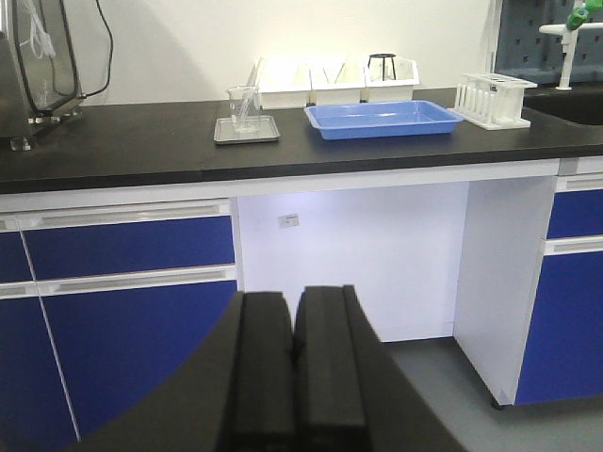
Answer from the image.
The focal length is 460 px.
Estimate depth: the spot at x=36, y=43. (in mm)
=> 1148 mm
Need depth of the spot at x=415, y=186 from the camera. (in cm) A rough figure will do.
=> 131 cm
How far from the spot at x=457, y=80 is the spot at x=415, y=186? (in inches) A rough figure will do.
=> 20 in
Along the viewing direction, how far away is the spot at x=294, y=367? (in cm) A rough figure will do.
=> 9 cm
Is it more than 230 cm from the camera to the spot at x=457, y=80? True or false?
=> false
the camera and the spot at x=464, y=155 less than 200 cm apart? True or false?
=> true
